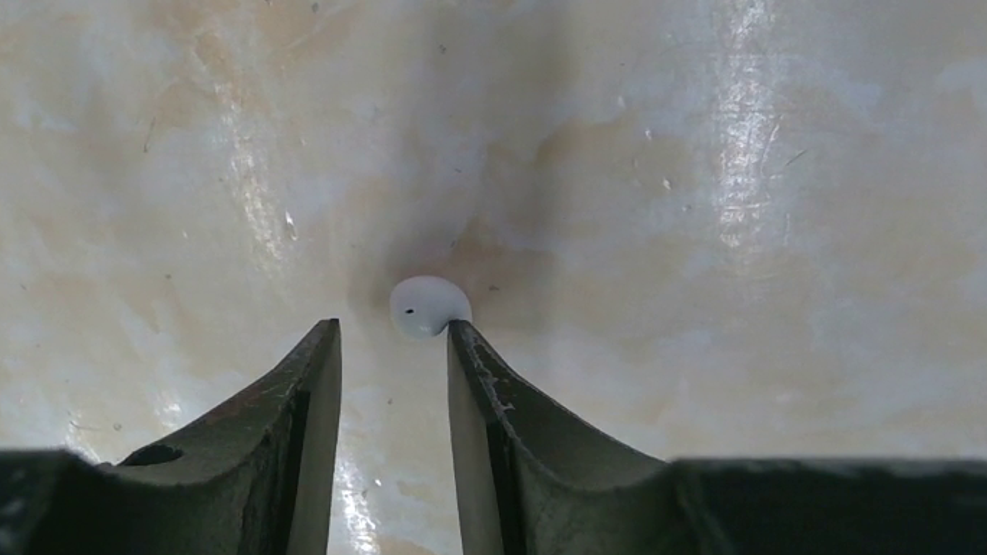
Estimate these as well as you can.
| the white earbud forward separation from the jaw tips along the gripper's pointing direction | 0.8 cm |
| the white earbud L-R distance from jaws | Right: 0.9 cm |
